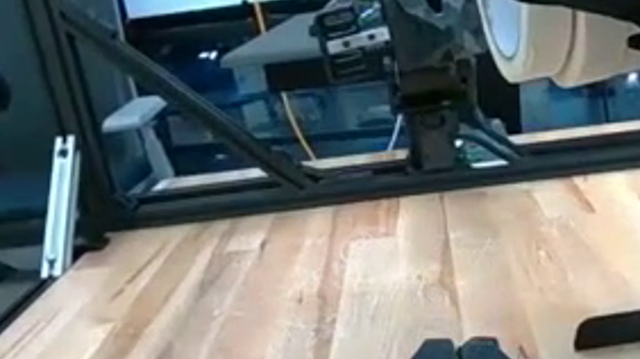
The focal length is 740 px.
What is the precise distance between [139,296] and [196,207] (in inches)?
7.42

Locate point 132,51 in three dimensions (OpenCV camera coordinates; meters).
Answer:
(-0.181, -0.124, 0.753)

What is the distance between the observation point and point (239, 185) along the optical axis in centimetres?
82.8

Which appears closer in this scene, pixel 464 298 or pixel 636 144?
pixel 464 298

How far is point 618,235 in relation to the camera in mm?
573

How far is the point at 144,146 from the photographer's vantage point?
1.956 meters

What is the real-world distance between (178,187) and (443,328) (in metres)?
0.480

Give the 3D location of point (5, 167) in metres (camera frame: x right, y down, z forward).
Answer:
(-0.854, -0.028, 2.101)

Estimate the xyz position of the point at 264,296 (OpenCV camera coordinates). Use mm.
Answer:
(-43, 93, 580)

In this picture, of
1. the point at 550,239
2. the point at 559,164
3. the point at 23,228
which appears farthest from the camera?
the point at 23,228

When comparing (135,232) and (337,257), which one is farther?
(135,232)

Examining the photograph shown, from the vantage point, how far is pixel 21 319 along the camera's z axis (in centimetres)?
62.0

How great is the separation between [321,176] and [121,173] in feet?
0.739

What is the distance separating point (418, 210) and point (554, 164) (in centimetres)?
15.5

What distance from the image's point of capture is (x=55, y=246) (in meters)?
0.725

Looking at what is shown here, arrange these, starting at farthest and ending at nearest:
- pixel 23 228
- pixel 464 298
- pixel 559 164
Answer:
pixel 23 228, pixel 559 164, pixel 464 298

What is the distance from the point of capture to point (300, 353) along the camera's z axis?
481mm

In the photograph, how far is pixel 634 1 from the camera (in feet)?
0.515

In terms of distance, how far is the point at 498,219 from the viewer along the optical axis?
0.651 meters

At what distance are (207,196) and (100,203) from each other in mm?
111

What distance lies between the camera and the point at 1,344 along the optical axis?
1.909 ft

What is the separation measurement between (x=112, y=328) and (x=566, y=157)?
478mm

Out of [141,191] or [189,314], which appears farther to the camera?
[141,191]
